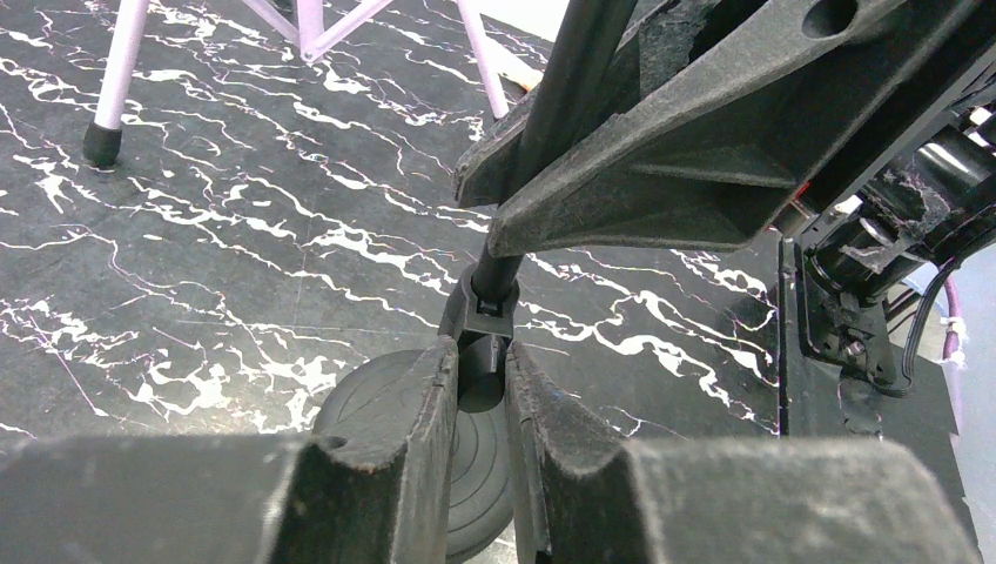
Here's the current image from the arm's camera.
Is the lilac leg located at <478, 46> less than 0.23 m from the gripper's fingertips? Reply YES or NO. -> NO
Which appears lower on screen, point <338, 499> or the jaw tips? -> point <338, 499>
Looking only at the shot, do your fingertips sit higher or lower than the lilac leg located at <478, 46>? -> lower
